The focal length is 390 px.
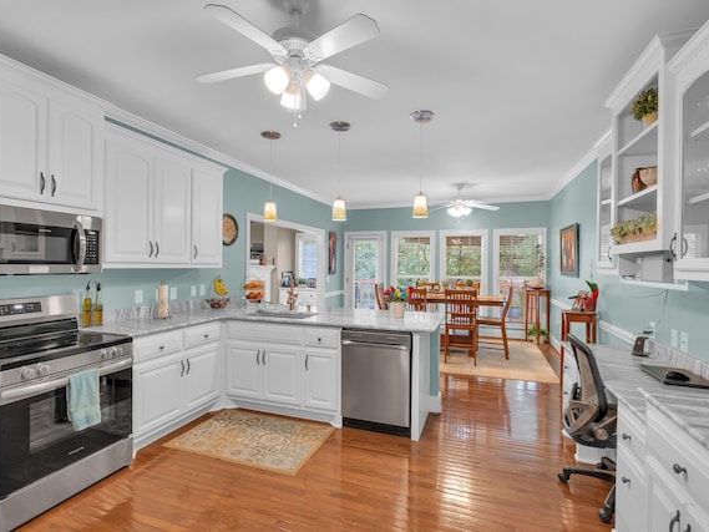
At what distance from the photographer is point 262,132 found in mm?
3703

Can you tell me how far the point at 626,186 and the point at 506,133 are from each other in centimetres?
142

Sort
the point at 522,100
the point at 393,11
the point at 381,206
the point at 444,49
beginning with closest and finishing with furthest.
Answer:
the point at 393,11 < the point at 444,49 < the point at 522,100 < the point at 381,206

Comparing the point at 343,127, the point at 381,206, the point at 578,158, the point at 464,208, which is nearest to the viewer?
the point at 343,127

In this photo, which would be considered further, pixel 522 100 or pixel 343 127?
pixel 343 127

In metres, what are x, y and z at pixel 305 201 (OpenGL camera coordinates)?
(-0.83, 1.11, -6.59)

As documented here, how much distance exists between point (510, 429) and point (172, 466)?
2726 mm

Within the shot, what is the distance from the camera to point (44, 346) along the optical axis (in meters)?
2.27

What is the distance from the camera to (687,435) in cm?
135

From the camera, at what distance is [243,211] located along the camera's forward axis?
477cm

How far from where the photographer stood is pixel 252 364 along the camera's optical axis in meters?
3.59

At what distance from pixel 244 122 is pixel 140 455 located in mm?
2821

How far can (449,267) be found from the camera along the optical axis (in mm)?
7816

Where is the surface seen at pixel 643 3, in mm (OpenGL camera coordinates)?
(1381, 1257, -1862)

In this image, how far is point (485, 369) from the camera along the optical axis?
5189 millimetres

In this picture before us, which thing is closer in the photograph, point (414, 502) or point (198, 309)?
point (414, 502)

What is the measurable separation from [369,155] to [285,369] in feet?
8.48

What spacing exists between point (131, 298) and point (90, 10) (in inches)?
87.8

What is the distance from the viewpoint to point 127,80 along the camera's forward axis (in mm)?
2650

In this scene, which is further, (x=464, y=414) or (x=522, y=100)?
(x=464, y=414)

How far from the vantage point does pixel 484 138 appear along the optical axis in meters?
3.88

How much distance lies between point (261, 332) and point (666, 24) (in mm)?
3463

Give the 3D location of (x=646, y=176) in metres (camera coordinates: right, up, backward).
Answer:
(1.65, 0.51, -2.21)
